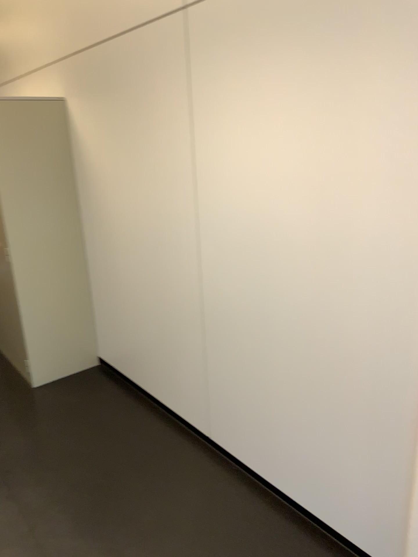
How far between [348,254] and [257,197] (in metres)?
0.46

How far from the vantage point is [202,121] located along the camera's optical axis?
78.1 inches

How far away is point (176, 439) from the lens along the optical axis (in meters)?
2.59

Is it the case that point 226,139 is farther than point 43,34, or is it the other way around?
point 43,34

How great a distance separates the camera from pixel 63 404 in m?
3.00

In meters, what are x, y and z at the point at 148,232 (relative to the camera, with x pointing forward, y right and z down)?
(2.56, -0.33, -0.22)

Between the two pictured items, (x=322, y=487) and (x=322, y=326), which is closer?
(x=322, y=326)

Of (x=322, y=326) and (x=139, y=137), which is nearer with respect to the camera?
(x=322, y=326)

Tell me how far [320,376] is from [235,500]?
0.82 m

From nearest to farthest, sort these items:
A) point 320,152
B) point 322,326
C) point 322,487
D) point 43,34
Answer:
point 320,152 → point 322,326 → point 322,487 → point 43,34

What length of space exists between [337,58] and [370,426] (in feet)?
4.01

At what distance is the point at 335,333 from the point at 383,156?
0.63 metres

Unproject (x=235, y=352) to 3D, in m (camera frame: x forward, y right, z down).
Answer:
(2.15, 0.13, 0.37)

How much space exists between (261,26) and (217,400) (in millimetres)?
1698

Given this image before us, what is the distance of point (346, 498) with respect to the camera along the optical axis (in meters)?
1.78

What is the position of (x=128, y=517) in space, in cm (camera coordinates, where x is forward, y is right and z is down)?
(207, -36, 110)

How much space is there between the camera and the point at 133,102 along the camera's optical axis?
2.40 metres

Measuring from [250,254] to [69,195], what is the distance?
1726 mm

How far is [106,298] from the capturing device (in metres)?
3.21

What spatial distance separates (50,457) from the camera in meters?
2.49

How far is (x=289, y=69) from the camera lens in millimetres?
1568

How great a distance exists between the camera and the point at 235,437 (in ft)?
7.58

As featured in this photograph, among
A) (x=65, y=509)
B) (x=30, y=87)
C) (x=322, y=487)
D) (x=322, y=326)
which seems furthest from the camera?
(x=30, y=87)
